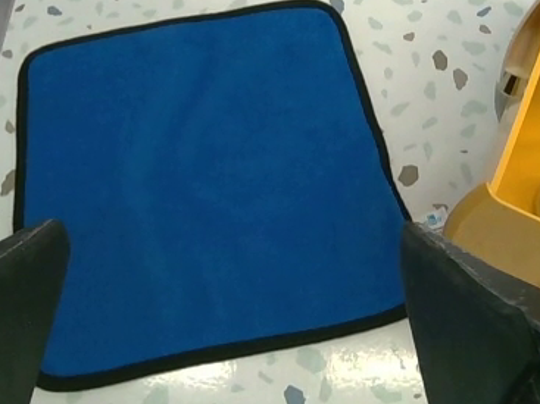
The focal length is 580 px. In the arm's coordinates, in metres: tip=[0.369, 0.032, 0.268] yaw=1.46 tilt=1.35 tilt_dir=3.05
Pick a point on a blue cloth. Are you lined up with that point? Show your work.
Blue cloth: at (205, 154)
Spot straight below the gripper: (263, 366)
Gap right in the image ~ -0.044 m
Gap up in the image ~ 0.153 m
Image right, in the arm's axes = (cos(yaw), sin(yaw)) = (cos(1.46), sin(1.46)) = (0.111, 0.994)
Image up, in the arm's axes = (-sin(yaw), cos(yaw)) = (-0.994, 0.111)
Move = gap right * image right + gap up * image up = -0.044 * (0.111, 0.994) + 0.153 * (-0.994, 0.111) = (-0.157, -0.027) m
Goal = tip + move = (0.369, 0.032) + (-0.157, -0.027) = (0.212, 0.005) m
Length of the move = sqrt((-0.157)**2 + (-0.027)**2) = 0.159 m
Lined up (within 0.02 m)? 0.159 >= 0.02, so no
